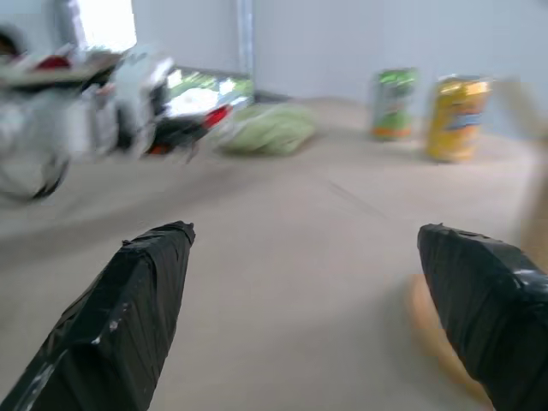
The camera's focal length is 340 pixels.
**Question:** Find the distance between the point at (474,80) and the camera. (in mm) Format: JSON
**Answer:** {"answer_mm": 421}

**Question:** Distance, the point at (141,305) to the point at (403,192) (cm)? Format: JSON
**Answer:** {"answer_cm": 37.3}

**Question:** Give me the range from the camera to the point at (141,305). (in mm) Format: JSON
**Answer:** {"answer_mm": 66}

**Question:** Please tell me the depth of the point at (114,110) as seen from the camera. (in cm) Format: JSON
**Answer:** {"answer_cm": 27.4}

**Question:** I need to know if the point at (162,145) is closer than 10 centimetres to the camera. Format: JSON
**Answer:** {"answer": false}

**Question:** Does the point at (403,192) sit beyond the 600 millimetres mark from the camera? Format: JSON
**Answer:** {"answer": false}

